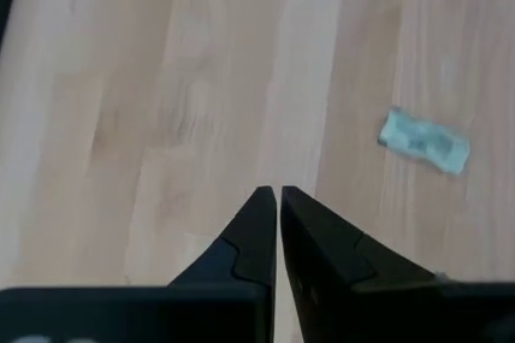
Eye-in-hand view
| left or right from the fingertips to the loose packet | right |
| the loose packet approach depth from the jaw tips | 17 centimetres |
